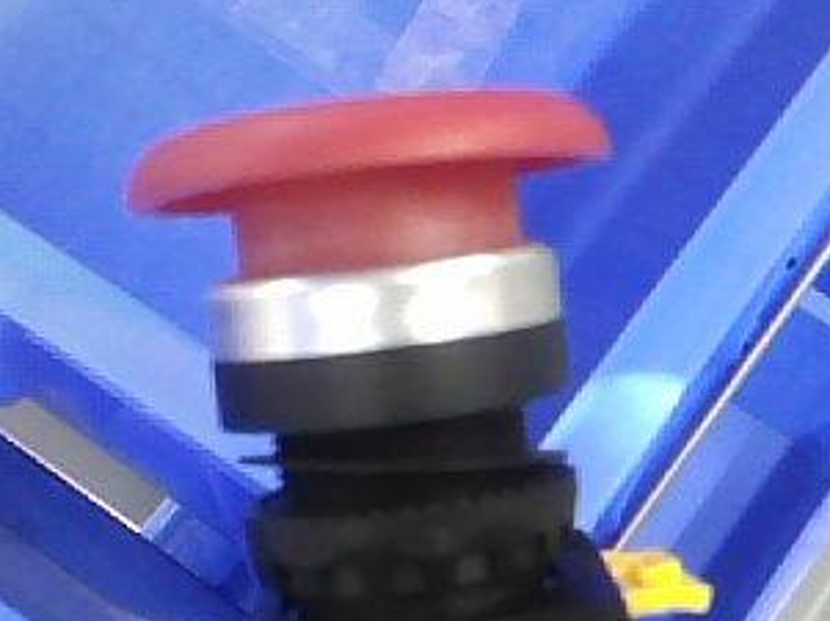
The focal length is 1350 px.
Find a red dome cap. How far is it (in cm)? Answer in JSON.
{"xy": [365, 183], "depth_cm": 10.6}
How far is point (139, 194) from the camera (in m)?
0.111
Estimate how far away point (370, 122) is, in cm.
10.2
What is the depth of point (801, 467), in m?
0.941
